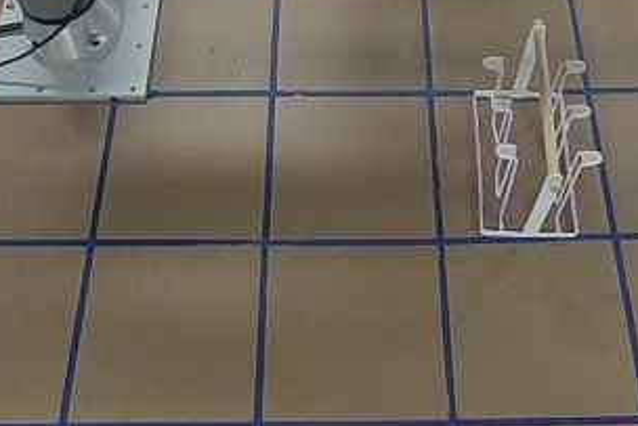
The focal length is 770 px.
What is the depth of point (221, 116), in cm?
115.8
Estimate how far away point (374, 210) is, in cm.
108.5
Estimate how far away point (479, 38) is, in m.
1.23
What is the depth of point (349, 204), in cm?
108.8
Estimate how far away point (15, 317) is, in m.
1.01
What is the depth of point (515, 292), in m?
1.02
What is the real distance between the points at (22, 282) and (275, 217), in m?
0.35
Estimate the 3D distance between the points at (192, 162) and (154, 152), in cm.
6.1
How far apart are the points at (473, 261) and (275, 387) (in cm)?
30.8
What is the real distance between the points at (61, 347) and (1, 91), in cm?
41.5
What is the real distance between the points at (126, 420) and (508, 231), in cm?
54.8
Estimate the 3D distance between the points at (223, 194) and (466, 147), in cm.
35.7
